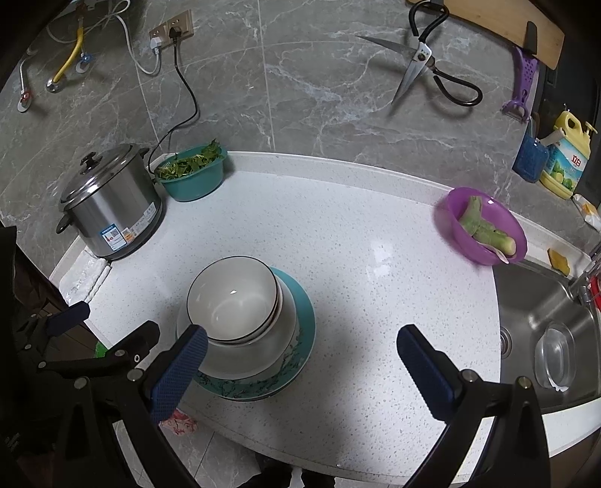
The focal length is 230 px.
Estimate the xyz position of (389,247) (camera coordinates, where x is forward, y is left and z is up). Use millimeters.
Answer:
(406, -166, 25)

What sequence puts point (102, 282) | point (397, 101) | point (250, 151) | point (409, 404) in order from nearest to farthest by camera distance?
point (409, 404) < point (397, 101) < point (102, 282) < point (250, 151)

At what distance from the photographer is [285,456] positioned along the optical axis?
8.36 inches

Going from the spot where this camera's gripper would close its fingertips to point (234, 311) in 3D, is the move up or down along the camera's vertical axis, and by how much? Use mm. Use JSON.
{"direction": "down", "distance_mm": 28}

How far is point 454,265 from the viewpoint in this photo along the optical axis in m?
0.37

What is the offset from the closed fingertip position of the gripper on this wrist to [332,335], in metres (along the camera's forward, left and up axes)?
(0.184, -0.045, -0.069)

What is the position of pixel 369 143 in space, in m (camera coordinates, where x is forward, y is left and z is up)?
(0.436, -0.151, 0.253)

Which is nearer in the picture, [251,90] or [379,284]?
[379,284]

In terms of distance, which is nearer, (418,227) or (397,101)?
(397,101)

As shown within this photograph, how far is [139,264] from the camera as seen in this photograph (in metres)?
0.41

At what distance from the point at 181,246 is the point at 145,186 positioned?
0.16 meters

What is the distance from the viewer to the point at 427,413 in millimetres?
228

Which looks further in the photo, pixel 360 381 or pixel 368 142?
pixel 368 142

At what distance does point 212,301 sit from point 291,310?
4.10 inches

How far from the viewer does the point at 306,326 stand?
0.921 feet

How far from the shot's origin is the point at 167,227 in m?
0.48

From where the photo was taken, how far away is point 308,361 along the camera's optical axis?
0.958ft

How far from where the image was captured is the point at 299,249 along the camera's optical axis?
413 mm

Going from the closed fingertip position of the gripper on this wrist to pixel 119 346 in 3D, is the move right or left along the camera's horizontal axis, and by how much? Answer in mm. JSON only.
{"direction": "left", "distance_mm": 108}

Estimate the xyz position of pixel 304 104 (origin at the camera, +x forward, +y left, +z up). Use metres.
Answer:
(0.411, -0.010, 0.335)

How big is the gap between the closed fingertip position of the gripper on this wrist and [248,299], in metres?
0.18

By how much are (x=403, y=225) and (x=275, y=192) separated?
297 millimetres

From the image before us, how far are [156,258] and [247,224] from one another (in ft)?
0.69

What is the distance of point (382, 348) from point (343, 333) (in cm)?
6.2

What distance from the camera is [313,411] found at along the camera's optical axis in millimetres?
249

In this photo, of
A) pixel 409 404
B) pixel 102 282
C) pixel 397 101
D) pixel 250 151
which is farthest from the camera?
pixel 250 151

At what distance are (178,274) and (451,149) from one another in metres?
0.60
